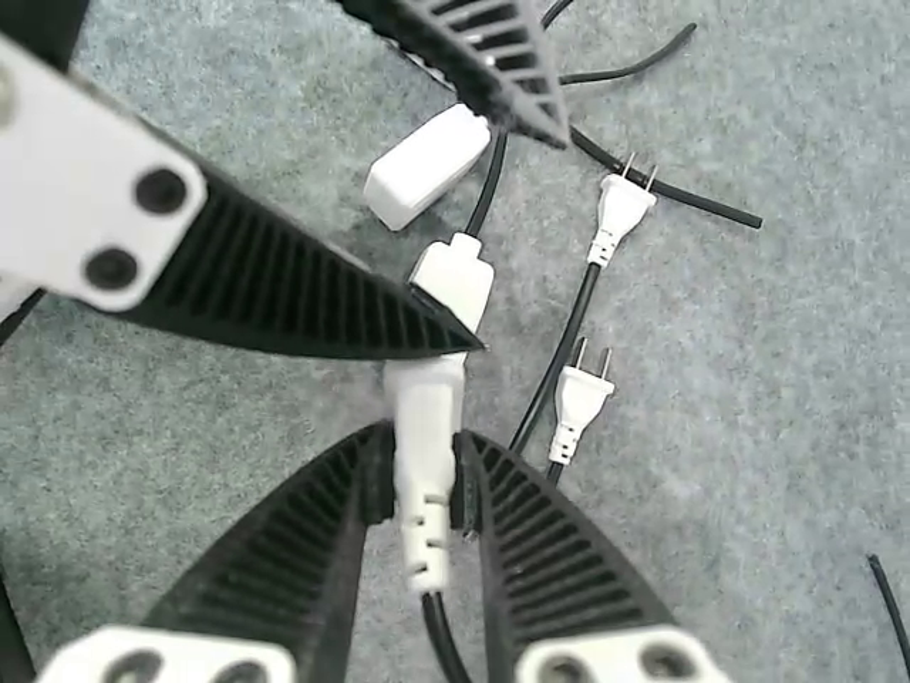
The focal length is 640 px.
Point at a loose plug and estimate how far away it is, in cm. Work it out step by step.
Position in the image: (620, 207)
Edge pixels: (600, 198), (636, 226)
Span in pixels = √((636 - 600)² + (226 - 198)²) = 46 px
Actual span ≈ 2.0 cm
Distance = focal length × actual span / span in pixels = 640 × 2.0 / 46 = 27.8 cm
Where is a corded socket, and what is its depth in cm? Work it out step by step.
Position in the image: (455, 279)
Edge pixels: (426, 247), (488, 296)
Span in pixels = √((488 - 426)² + (296 - 247)²) = 79 px
Actual span ≈ 2.9 cm
Distance = focal length × actual span / span in pixels = 640 × 2.9 / 79 = 23.5 cm
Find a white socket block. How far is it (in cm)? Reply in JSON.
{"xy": [427, 167], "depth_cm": 23.3}
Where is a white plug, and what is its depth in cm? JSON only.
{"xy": [424, 400], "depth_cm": 11.1}
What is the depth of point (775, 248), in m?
0.312
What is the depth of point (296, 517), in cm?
9.1
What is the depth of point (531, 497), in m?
0.103
